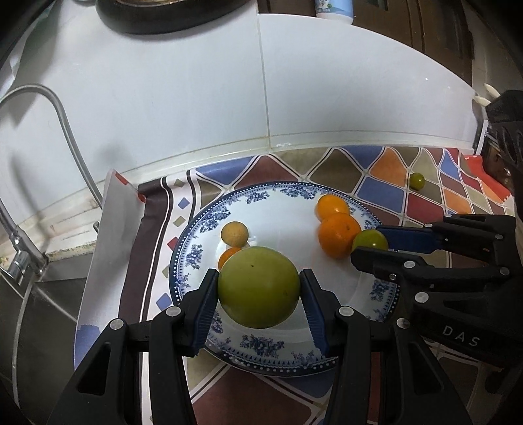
### Which sits in front relative to the camera, the large green fruit at x=258, y=282 or the blue-patterned plate?
(1) the blue-patterned plate
(2) the large green fruit
(2) the large green fruit

### Compared to 11 centimetres, is the large green fruit at x=258, y=282 wider?
(1) No
(2) Yes
(1) No

### What is the direct line distance between the blue-patterned plate at x=277, y=213 and the large green fruit at x=258, y=282?
(1) 14.2 centimetres
(2) 22.9 centimetres
(1) 14.2 centimetres

